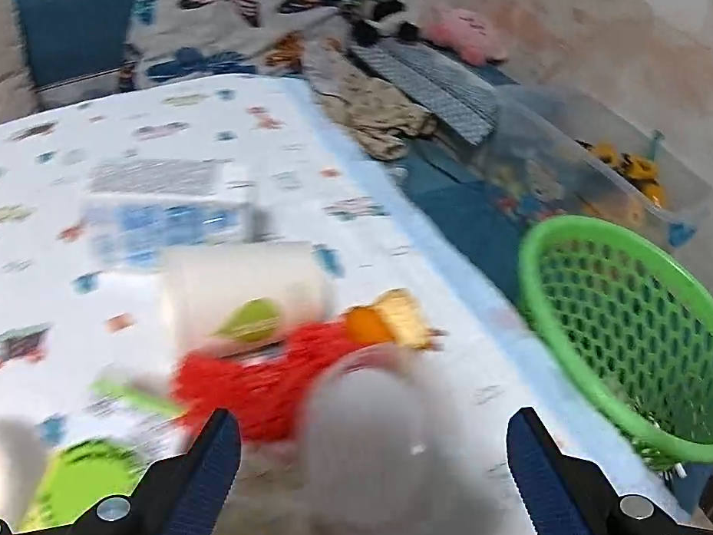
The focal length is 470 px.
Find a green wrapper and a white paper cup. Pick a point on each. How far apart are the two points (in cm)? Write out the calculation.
Green wrapper: pixel (87, 477), depth ~ 15.3 cm
White paper cup: pixel (242, 295), depth ~ 22.3 cm
Difference across the image ~ 8.8 cm
Depth difference = 22.3 - 15.3 = 7.0 cm
Distance = sqrt(difference across the image**2 + depth difference**2) = sqrt(8.8**2 + 7.0**2) = 11.2 cm
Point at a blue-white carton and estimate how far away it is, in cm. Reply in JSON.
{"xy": [164, 225], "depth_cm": 26.1}
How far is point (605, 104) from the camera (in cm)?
94.5
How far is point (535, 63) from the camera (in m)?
1.065
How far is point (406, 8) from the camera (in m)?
1.116
